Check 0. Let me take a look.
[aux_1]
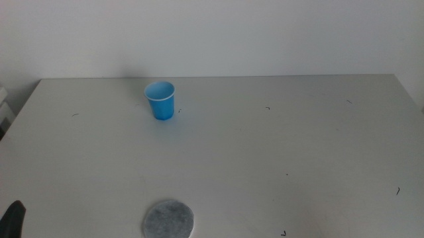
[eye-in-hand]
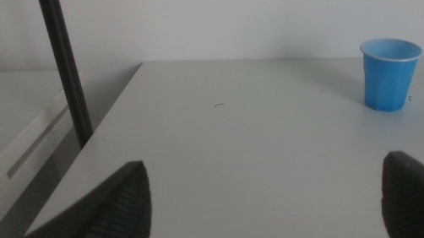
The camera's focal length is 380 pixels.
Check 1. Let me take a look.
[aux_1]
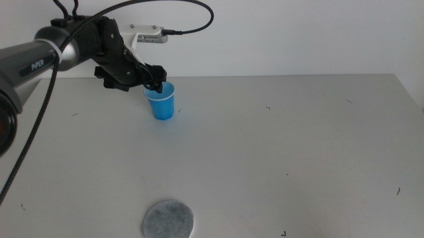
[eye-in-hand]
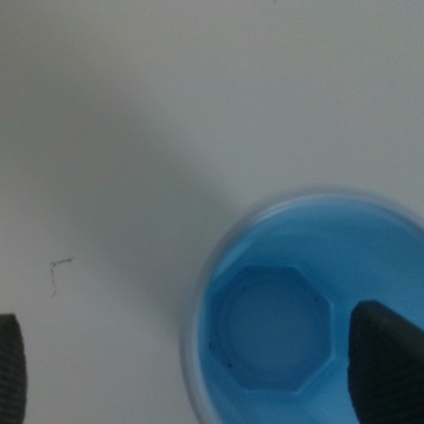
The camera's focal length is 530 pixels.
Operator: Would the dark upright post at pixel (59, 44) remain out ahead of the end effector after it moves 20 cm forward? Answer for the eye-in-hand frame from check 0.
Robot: Yes.
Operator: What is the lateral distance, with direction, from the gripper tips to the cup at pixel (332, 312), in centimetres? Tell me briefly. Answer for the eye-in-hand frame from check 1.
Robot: Roughly 5.5 cm right.
